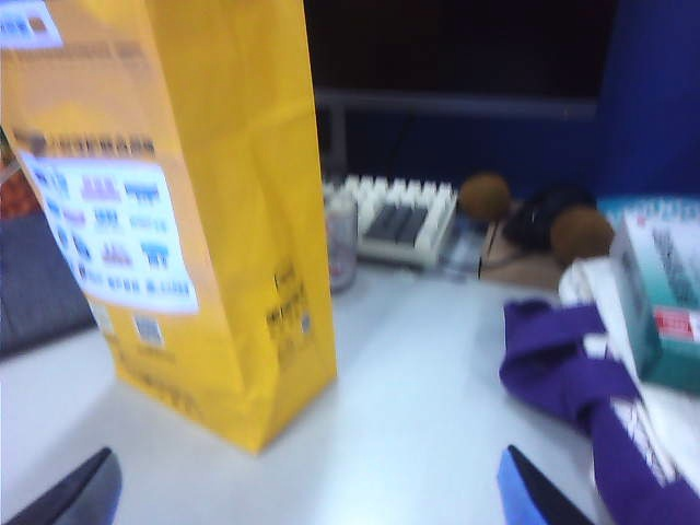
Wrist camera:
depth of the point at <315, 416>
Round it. roughly 0.37 m
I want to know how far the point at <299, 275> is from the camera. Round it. roughly 0.32 m
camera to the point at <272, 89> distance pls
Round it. roughly 0.27 m
